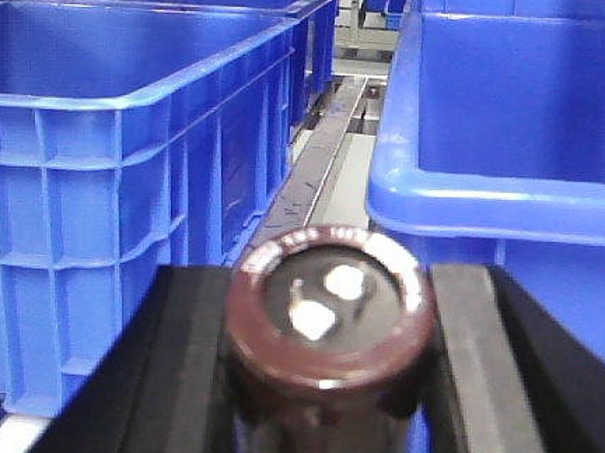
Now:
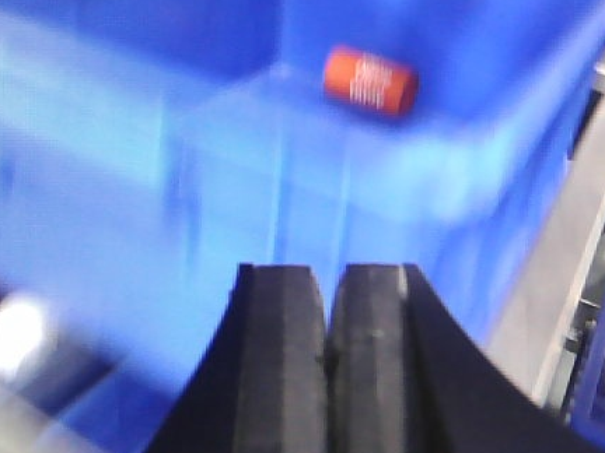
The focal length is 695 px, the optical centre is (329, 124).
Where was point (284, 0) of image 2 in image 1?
[13, 79]
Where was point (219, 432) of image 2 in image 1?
on the gripper
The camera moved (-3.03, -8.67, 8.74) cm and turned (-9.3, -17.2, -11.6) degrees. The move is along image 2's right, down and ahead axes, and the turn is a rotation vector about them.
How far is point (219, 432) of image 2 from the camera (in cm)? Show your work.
Match in image 1: it moves with the camera, so can't triangulate
Depth by eye ≈ 7.5 cm
